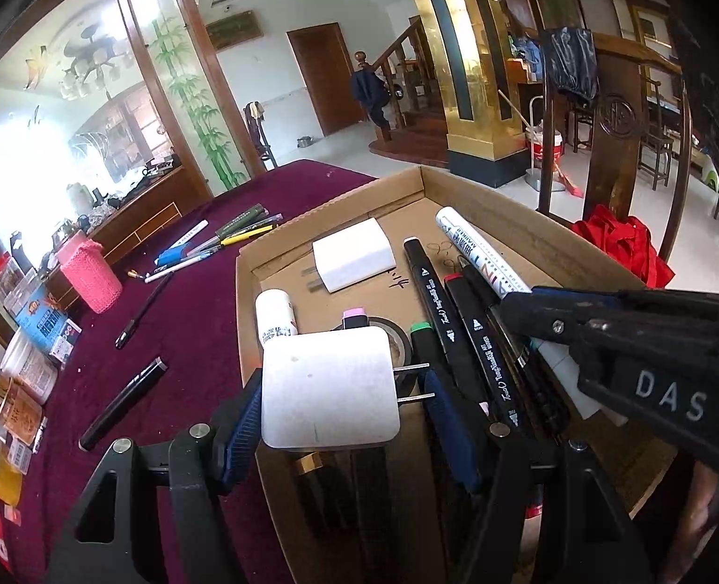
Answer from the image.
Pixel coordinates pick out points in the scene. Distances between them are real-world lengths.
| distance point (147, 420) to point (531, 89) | 2.44 meters |
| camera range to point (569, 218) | 1.34 meters |
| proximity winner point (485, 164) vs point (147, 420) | Point (147, 420) |
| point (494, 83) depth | 1.34 meters |
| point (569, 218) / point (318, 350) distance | 1.83 meters |
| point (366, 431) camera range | 0.09 meters |
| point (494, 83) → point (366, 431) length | 2.06 meters |
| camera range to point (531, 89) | 1.41 meters |
